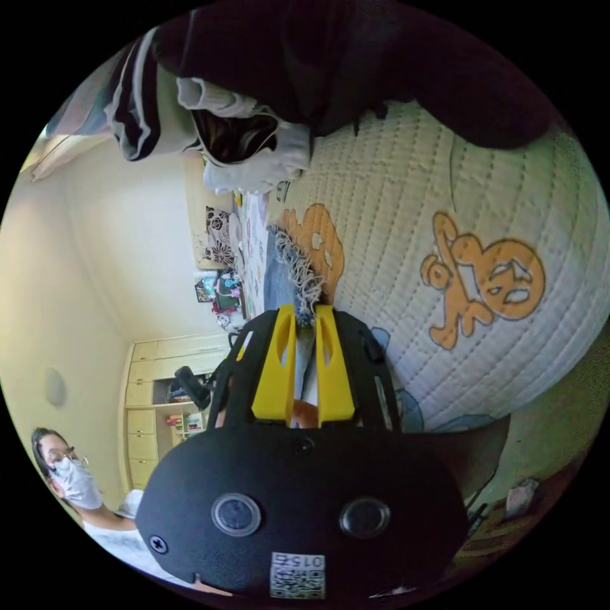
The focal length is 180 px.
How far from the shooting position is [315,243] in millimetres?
195

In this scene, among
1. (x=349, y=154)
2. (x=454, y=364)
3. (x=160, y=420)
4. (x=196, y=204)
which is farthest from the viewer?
(x=160, y=420)

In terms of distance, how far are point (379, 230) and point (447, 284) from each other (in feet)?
0.189

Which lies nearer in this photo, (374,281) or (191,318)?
(374,281)

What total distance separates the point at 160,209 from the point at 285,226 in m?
2.778

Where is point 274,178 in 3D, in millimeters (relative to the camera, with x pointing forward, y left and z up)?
(216, 43, 189)

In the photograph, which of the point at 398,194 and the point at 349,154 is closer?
the point at 398,194

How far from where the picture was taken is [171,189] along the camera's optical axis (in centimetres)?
162.7

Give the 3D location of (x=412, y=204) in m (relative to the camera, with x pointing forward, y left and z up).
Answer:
(0.081, -0.062, 0.059)

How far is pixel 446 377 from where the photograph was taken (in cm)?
8.1

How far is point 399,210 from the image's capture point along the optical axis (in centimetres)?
8.9

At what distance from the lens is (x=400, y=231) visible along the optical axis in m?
0.093

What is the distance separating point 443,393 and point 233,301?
293.4 cm

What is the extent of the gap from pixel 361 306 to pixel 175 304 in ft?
12.490

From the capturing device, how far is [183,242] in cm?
224.4

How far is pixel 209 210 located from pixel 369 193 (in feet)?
8.047

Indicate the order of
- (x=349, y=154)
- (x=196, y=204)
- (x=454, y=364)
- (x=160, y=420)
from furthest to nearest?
(x=160, y=420), (x=196, y=204), (x=349, y=154), (x=454, y=364)

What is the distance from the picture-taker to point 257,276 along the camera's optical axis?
679 millimetres

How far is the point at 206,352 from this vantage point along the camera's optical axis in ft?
10.840

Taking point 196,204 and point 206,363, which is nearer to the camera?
point 196,204

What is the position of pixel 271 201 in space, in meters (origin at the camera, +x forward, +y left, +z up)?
(0.357, 0.075, 0.243)

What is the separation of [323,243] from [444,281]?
12.8 centimetres

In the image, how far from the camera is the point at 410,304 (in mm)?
97
